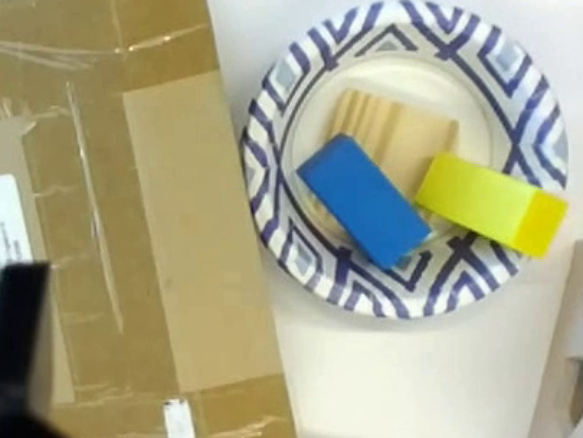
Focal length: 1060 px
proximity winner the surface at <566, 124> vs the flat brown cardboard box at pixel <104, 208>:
The flat brown cardboard box at pixel <104, 208>
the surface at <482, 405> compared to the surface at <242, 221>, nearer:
The surface at <242, 221>
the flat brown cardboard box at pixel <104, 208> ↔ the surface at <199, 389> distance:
9.3 cm
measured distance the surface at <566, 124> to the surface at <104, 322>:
25.2 cm
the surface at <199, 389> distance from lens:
48.0 cm
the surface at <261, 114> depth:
50.6 cm
